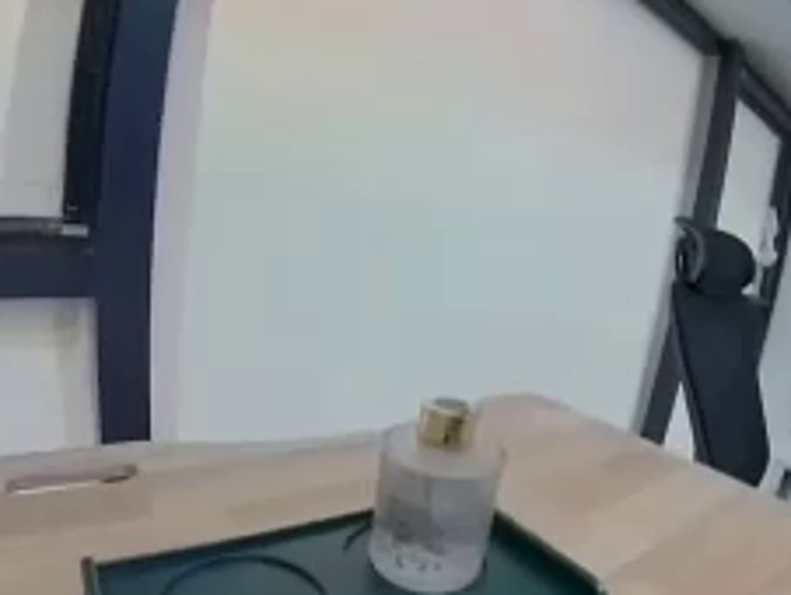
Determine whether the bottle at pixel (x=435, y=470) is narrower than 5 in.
yes

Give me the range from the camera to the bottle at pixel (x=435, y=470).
approximately 9.8 in

